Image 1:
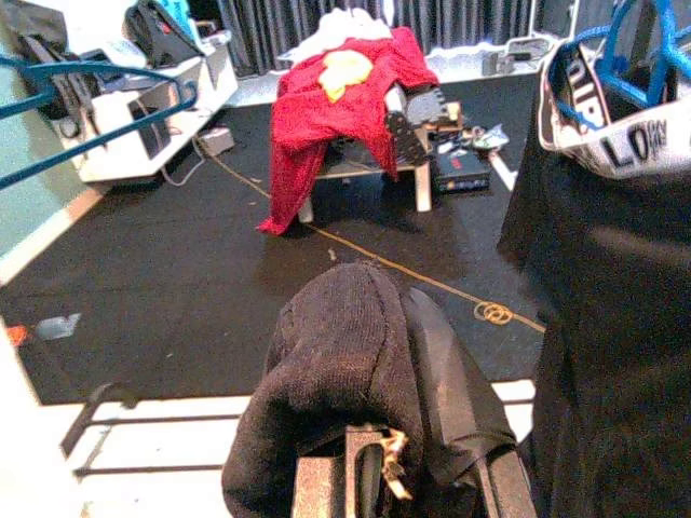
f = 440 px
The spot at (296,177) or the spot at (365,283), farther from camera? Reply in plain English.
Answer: Probably the spot at (296,177).
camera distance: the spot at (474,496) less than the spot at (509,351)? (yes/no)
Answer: Yes.
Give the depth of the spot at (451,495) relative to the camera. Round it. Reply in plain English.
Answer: The depth is 7 cm.
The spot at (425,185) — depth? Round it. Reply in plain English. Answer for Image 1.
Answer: I'd say 154 cm.
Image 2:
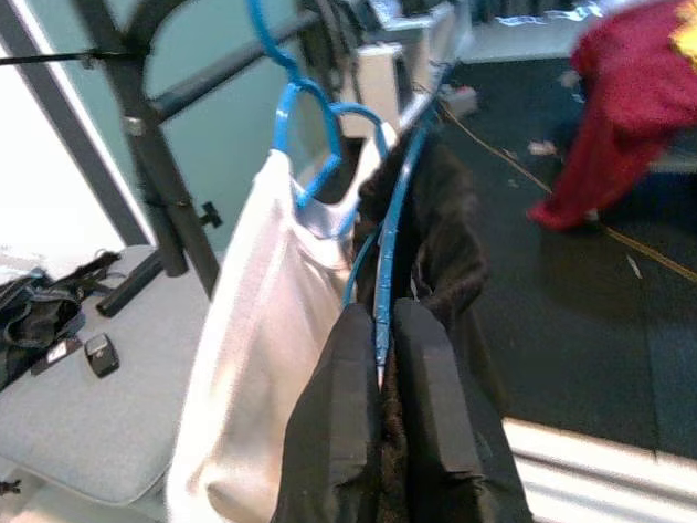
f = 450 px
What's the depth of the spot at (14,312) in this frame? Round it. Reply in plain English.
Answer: Looks like 85 cm.
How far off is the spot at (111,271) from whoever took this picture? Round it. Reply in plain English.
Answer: Looks like 102 cm.
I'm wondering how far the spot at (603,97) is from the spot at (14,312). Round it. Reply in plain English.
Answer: I get 142 cm.
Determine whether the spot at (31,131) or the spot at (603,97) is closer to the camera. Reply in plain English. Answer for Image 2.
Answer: I'd say the spot at (31,131).
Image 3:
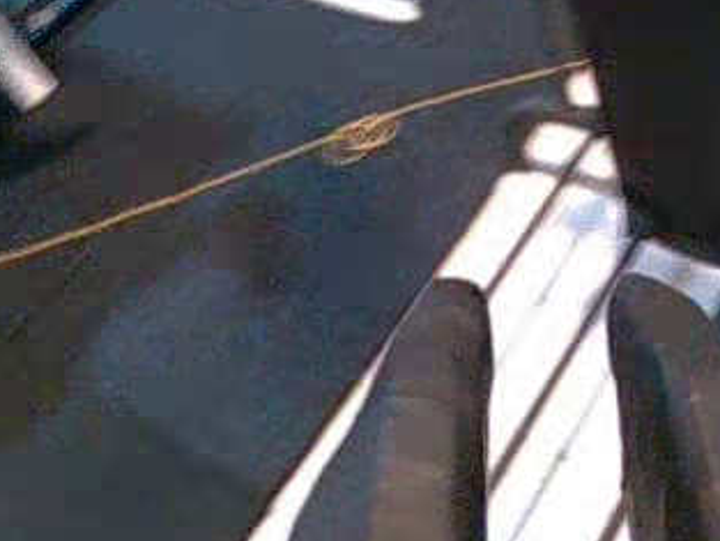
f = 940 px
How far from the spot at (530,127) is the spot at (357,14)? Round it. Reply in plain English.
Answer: Close to 43 cm.
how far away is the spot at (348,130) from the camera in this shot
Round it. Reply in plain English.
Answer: 124 cm.
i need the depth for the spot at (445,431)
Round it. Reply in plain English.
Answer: Depth: 7 cm.
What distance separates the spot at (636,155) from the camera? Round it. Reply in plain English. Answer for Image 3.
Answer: Estimated at 85 cm.
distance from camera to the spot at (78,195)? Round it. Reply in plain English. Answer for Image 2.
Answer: 108 cm.
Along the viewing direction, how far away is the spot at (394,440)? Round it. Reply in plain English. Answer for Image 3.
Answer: About 7 cm.
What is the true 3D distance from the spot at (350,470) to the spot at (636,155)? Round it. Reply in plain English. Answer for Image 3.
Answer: It comes to 82 cm.
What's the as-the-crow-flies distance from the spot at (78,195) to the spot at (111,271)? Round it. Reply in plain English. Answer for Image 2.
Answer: ~22 cm
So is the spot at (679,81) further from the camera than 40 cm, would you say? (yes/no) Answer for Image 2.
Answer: Yes.
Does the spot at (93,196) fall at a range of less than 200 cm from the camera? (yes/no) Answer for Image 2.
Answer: Yes.
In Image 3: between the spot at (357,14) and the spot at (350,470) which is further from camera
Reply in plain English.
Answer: My answer is the spot at (357,14).
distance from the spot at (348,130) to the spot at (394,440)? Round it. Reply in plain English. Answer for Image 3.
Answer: About 118 cm.
